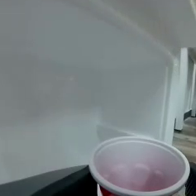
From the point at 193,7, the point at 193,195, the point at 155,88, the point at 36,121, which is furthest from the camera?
the point at 36,121

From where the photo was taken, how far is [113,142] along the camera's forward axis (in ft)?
0.315

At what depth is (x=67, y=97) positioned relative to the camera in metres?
0.249

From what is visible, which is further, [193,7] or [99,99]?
[99,99]

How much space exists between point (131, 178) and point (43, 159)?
0.194m

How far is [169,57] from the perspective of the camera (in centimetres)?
15.6

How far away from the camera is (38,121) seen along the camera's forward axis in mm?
221

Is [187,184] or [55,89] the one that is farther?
[55,89]

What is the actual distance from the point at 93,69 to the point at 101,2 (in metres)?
0.190

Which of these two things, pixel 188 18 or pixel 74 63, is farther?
pixel 74 63

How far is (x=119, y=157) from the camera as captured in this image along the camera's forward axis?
9.5 cm

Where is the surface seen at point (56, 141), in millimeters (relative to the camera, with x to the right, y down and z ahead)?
(-82, 82, 242)

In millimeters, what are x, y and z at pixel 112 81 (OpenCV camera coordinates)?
(29, -34, 253)

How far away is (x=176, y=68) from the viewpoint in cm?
17.0

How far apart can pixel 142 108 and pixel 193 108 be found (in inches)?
62.98

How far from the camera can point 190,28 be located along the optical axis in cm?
11.4

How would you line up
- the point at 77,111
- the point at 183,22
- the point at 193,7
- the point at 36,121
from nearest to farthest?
1. the point at 193,7
2. the point at 183,22
3. the point at 36,121
4. the point at 77,111

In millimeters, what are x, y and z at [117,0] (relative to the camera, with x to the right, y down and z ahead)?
(9, -72, 79)

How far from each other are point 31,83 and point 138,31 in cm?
18.2

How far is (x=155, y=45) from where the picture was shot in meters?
0.128

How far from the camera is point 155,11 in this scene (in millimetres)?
98

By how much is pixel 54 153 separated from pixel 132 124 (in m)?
0.162

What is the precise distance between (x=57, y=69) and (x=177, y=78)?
0.208 m
